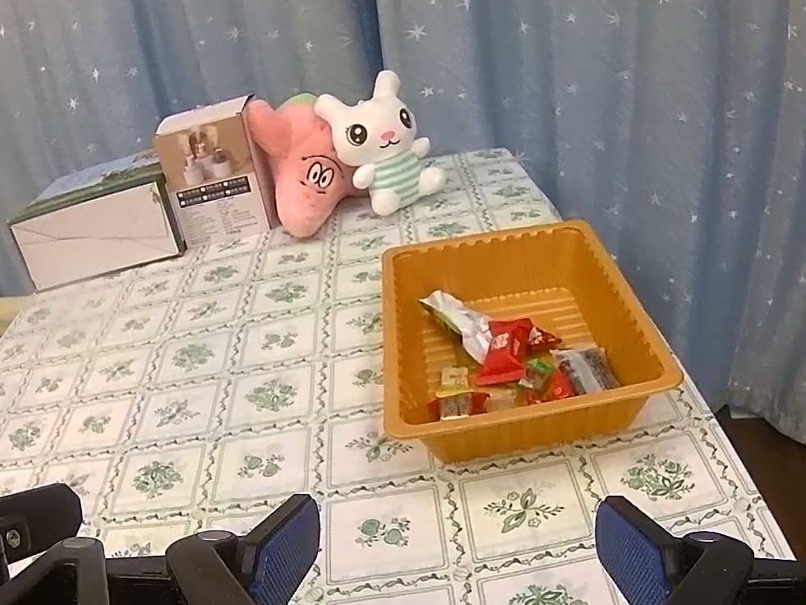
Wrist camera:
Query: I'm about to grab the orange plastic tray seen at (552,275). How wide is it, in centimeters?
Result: about 21.3 cm
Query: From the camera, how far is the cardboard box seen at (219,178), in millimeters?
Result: about 787 mm
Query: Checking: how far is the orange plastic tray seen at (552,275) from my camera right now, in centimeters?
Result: about 63.4 cm
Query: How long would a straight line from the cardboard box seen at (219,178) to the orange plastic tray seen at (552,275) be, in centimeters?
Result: about 48.4 cm
